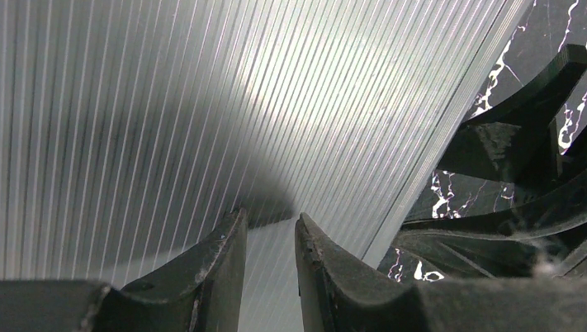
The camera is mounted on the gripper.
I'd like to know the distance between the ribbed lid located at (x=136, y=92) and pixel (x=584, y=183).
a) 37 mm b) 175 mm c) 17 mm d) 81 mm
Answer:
b
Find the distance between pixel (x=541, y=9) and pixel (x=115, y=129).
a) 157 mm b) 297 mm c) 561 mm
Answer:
b
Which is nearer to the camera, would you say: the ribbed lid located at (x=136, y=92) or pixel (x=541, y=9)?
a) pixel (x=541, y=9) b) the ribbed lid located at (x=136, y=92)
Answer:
b
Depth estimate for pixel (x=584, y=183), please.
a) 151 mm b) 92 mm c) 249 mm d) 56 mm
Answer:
a
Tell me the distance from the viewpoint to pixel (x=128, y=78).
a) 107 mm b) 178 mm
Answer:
a
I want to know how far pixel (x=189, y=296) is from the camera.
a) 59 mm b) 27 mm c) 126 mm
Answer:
a
